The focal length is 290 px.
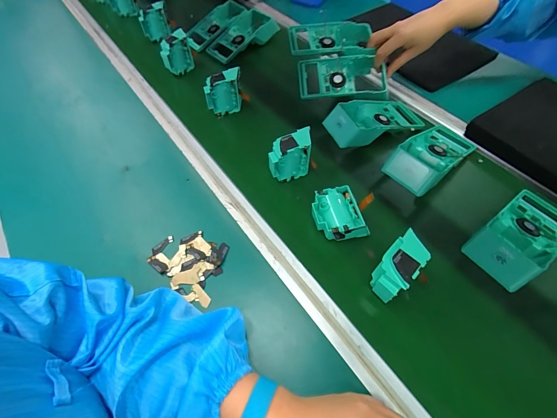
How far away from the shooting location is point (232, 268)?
0.413 m

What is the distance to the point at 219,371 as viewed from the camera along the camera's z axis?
0.910ft

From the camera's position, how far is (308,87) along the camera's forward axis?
0.586 m

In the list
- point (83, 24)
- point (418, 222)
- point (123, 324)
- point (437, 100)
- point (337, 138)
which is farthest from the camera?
point (83, 24)

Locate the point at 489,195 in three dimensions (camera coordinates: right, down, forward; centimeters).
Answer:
(34.5, -2.1, 46.7)

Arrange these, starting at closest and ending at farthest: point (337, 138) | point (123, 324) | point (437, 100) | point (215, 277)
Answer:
point (123, 324), point (215, 277), point (337, 138), point (437, 100)

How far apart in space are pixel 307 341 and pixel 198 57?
0.700m

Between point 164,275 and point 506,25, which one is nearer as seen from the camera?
point 164,275

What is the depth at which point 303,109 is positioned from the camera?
621 mm

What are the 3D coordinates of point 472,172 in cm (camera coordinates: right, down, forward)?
(34.0, -6.5, 50.1)

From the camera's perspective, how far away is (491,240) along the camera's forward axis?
375mm

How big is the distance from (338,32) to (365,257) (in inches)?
19.07

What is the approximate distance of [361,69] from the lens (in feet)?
1.993

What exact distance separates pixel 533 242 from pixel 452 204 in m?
0.113

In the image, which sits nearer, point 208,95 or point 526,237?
point 526,237

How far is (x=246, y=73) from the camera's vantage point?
0.711 m

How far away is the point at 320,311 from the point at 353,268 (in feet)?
0.279

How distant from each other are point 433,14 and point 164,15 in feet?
2.045

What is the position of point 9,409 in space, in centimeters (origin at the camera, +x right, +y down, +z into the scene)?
(-18.4, 13.7, 19.5)

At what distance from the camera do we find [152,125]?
569mm

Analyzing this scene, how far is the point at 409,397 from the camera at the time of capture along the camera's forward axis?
321mm

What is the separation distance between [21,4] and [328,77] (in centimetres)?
110.7

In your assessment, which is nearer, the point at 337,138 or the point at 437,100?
the point at 337,138
